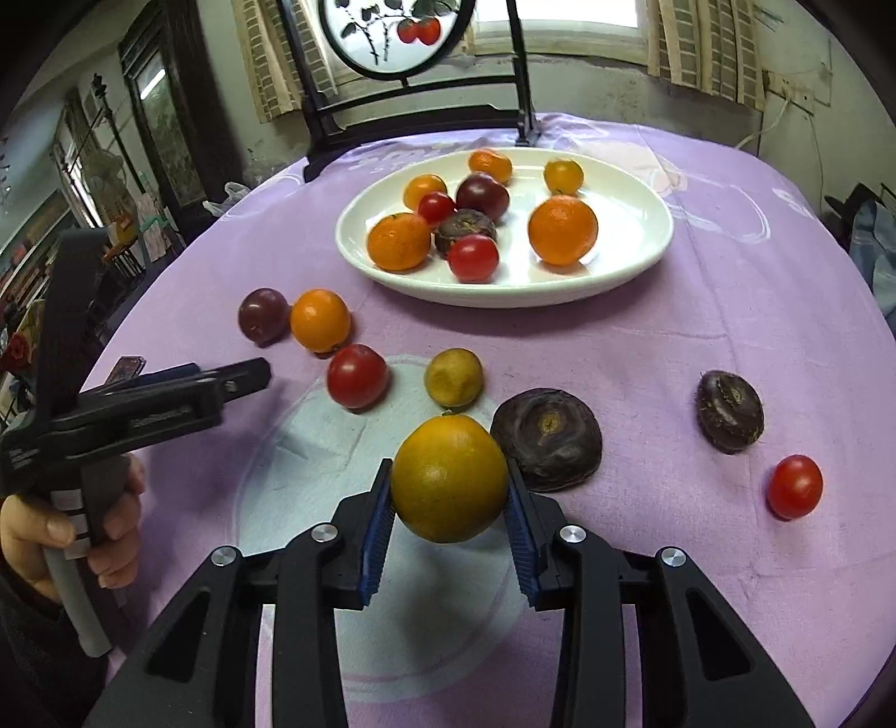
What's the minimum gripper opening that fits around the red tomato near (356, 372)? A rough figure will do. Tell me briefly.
Probably around 30 millimetres.

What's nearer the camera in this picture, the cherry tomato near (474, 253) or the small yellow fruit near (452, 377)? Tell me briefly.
The small yellow fruit is the nearer one.

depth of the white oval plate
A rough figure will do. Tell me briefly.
Somewhere near 224 millimetres.

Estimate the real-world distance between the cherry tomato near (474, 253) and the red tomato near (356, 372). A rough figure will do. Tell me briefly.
It's about 95 millimetres.

